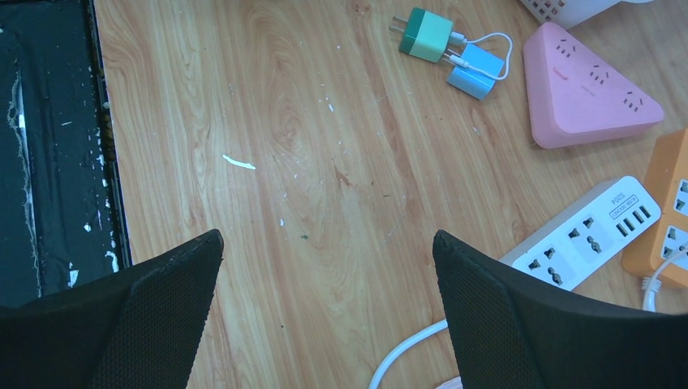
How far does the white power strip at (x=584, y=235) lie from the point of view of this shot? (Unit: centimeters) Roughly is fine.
31cm, roughly.
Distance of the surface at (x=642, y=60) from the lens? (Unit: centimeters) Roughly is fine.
I'd estimate 39cm.
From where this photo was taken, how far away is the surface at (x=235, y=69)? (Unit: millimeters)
Roughly 355mm from the viewpoint.
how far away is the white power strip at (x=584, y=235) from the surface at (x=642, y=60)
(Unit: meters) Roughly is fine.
About 0.24m, straight-line.
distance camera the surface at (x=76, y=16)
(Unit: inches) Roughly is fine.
Roughly 14in.
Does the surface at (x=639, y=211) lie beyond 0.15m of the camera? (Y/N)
Y
